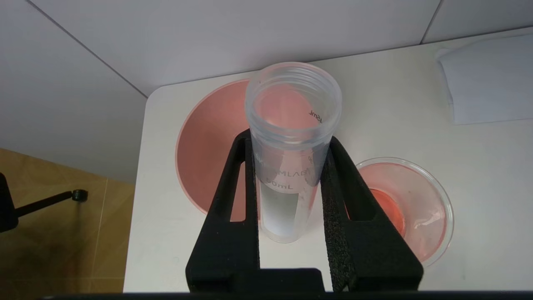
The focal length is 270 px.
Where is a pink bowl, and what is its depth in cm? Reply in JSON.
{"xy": [215, 122], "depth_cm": 31.4}
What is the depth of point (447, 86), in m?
0.32
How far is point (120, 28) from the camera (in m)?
0.29
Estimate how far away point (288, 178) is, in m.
0.11
